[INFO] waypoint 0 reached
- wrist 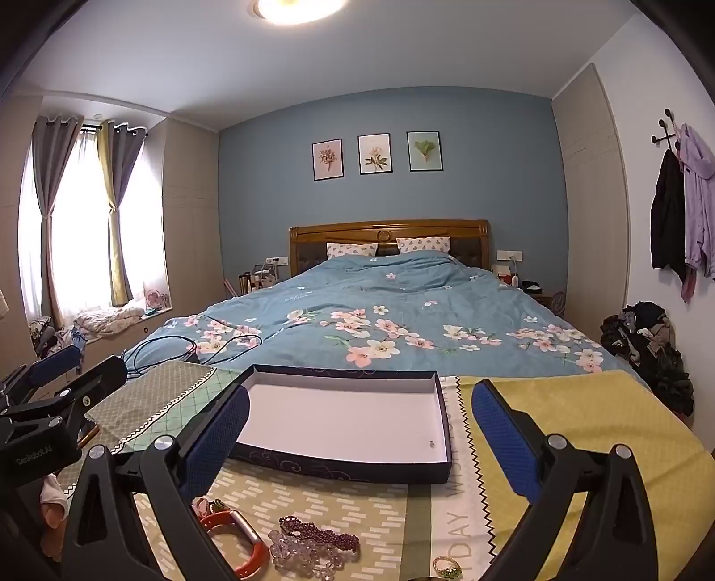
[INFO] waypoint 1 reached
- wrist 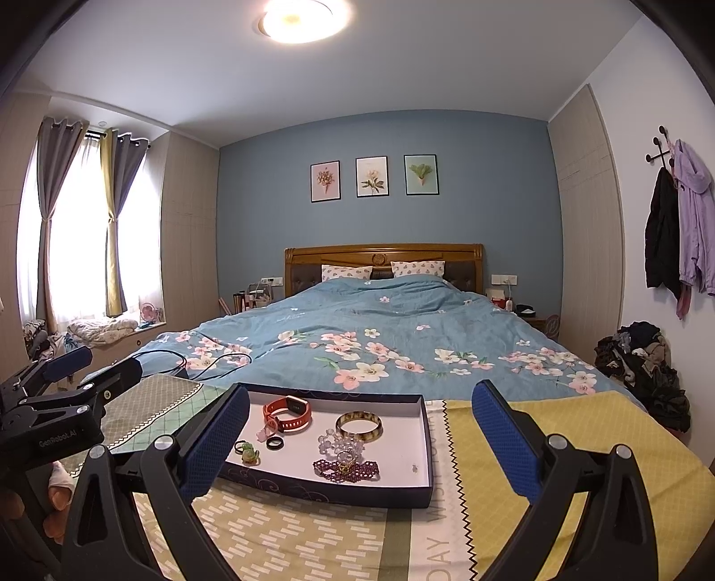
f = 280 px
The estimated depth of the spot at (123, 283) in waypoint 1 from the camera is 184.4 cm.
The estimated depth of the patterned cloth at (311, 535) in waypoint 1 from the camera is 17.4 cm.
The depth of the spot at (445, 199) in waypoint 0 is 218.3 cm.
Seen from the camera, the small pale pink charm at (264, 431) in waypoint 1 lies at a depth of 32.3 cm.
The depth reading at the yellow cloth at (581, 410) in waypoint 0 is 26.7 cm.
